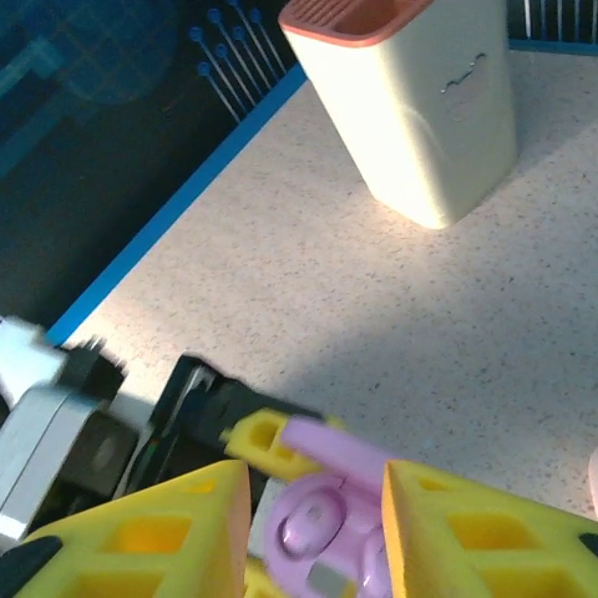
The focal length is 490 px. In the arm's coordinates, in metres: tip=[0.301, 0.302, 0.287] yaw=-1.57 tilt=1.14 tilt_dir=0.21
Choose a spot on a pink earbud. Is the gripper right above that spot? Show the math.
Pink earbud: at (313, 523)
Where the gripper would land: below the picture
Offset right in the picture ≈ -0.029 m
Offset up in the picture ≈ 0.008 m
Picture right, in the arm's axes = (cos(yaw), sin(yaw)) = (cos(-1.57), sin(-1.57)) = (0.001, -1.000)
Picture up, in the arm's axes = (-sin(yaw), cos(yaw)) = (1.000, 0.001)
Move = offset right · picture right + offset up · picture up = -0.029 · (0.001, -1.000) + 0.008 · (1.000, 0.001) = (0.008, 0.029) m
Target = tip + move = (0.301, 0.302) + (0.008, 0.029) = (0.309, 0.331) m
Length of the move = √(0.008² + 0.029²) = 0.030 m
Lined up (within 0.02 m)? 0.030 ≥ 0.02, so no
